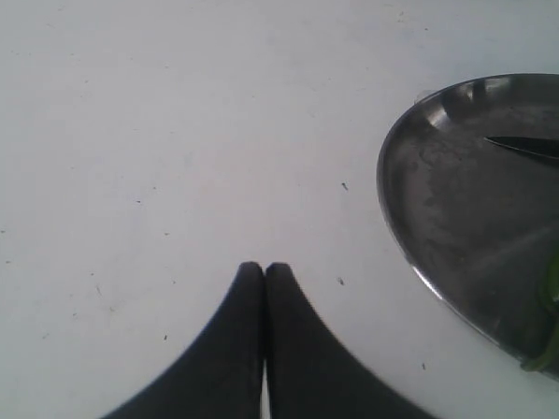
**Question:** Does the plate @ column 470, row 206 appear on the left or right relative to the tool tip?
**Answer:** Right

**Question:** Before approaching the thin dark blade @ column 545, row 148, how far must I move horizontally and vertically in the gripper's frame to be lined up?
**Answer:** Right by 0.196m and down by 0.025m

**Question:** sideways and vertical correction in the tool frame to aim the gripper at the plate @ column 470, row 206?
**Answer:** Right by 0.130m and down by 0.048m

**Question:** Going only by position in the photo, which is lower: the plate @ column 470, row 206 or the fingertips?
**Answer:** The fingertips

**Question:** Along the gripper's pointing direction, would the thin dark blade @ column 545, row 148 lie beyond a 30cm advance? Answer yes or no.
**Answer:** No

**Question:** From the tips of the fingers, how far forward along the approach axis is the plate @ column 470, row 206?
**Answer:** ~0.161m

